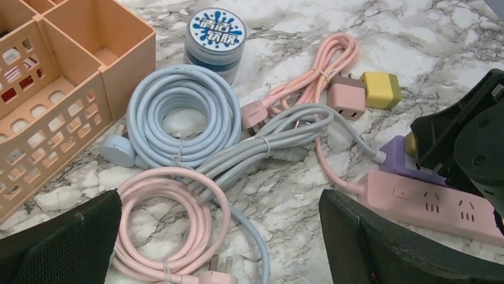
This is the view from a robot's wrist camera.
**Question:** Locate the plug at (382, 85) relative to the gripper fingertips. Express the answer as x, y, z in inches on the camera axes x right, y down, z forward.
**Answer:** 7.4, -4.0, 11.7

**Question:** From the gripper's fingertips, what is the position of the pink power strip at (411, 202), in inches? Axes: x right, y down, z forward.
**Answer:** 7.6, 1.3, 9.2

